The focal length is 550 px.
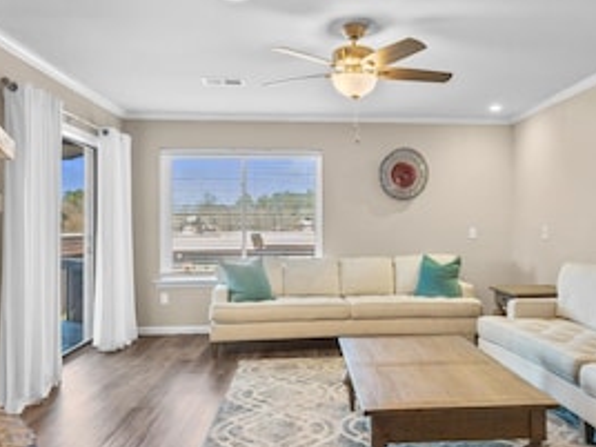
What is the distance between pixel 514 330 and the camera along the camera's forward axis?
3616 mm

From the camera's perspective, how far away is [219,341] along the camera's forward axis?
5.13m

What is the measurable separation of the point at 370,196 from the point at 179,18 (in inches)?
133

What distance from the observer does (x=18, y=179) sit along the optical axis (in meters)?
3.69

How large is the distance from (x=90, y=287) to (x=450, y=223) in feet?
12.4

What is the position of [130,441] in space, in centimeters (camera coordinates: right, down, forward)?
(-90, 121, 316)

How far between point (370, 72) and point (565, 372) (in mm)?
2006

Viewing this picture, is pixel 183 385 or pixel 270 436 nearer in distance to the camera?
pixel 270 436

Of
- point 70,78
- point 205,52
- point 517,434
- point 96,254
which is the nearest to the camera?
point 517,434

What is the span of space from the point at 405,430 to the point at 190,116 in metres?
4.53

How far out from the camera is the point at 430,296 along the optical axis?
5.27m

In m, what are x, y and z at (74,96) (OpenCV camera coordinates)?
(-1.83, -1.06, 4.86)

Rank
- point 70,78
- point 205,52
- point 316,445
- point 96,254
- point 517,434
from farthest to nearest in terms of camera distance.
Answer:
1. point 96,254
2. point 70,78
3. point 205,52
4. point 316,445
5. point 517,434

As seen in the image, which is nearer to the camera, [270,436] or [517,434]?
[517,434]

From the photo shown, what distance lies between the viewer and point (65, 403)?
386cm

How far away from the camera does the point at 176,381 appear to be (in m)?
4.32

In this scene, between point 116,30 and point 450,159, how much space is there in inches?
152

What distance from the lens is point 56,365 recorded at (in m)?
4.14

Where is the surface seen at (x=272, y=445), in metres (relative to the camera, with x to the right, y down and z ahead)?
(-0.11, 1.20, 2.98)

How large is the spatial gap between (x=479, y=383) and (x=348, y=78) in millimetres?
1774

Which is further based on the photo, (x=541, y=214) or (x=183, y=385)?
(x=541, y=214)

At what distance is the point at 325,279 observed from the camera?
18.5ft

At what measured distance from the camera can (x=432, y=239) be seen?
6077 millimetres
